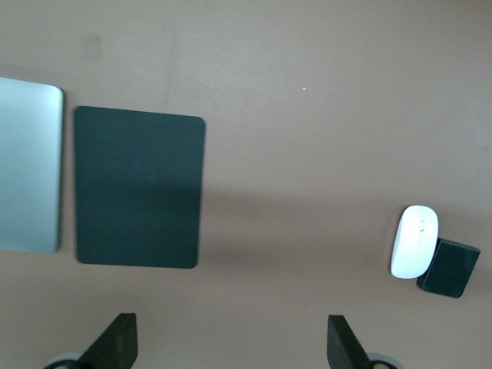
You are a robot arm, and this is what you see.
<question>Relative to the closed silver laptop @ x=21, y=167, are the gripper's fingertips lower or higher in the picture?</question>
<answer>Lower</answer>
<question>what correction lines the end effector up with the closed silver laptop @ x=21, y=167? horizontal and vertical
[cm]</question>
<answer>Left: 27.5cm / up: 8.2cm</answer>
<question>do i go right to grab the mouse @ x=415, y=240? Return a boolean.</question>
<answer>True</answer>
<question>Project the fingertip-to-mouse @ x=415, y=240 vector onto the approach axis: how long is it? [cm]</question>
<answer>29.8cm</answer>
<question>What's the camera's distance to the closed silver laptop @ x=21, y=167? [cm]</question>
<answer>39.4cm</answer>
